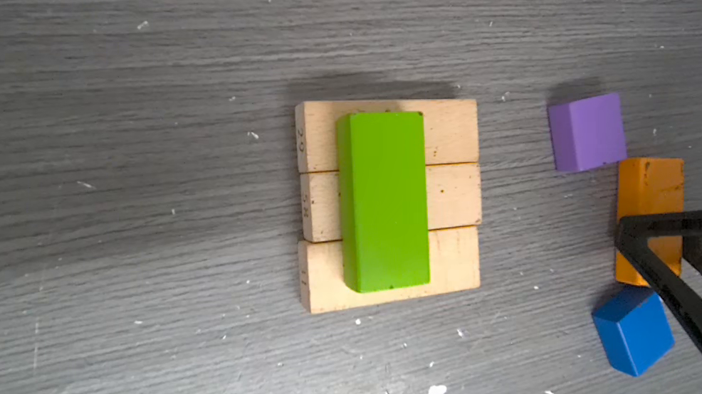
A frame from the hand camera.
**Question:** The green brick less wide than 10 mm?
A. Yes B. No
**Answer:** B

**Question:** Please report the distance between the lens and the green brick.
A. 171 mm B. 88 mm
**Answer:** A

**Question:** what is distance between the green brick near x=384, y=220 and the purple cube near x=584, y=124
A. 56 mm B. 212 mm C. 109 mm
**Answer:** C

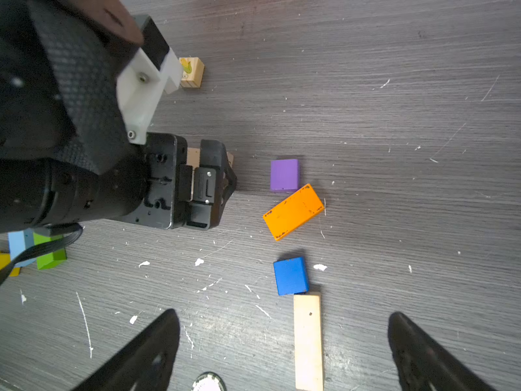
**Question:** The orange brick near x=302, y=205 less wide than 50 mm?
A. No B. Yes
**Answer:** B

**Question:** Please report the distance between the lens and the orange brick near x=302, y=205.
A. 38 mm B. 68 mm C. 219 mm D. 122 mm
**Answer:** C

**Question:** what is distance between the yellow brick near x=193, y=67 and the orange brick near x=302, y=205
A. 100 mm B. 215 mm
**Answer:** B

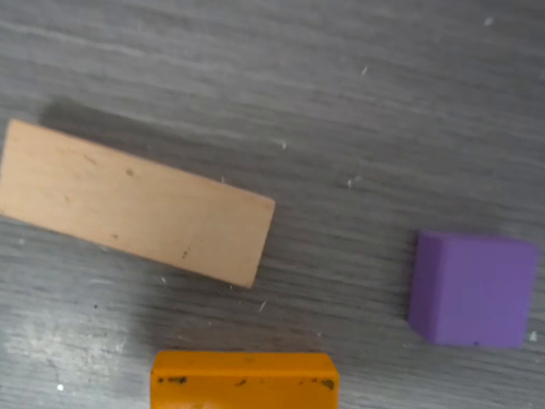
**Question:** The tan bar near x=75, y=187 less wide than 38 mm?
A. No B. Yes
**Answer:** B

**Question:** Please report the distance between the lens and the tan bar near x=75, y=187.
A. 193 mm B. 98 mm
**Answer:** B

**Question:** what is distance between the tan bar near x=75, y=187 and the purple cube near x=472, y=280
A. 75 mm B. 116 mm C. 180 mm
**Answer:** B

